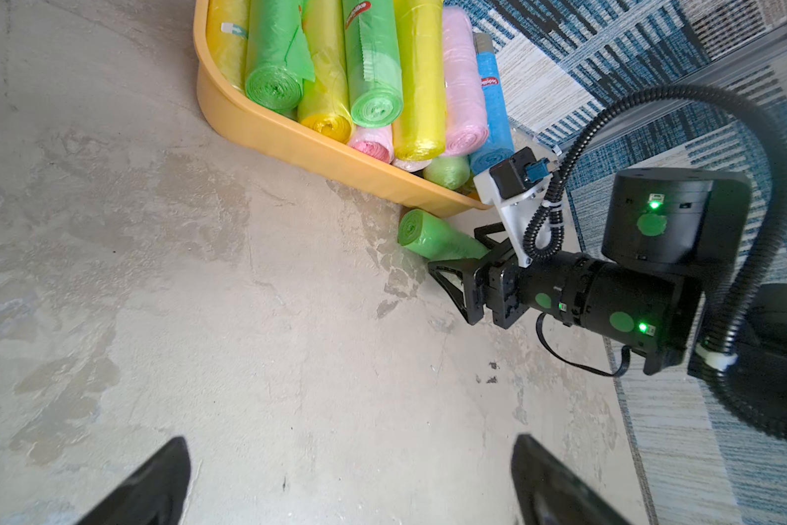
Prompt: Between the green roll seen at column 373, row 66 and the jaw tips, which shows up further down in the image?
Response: The jaw tips are further down in the image.

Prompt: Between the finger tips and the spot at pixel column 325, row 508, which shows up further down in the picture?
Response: In the picture, the spot at pixel column 325, row 508 appears further down.

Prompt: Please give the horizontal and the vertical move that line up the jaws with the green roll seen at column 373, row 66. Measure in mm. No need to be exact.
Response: Approximately 16 millimetres right and 96 millimetres up.

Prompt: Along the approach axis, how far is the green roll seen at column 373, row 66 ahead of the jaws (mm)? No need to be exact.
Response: Estimated 215 millimetres.

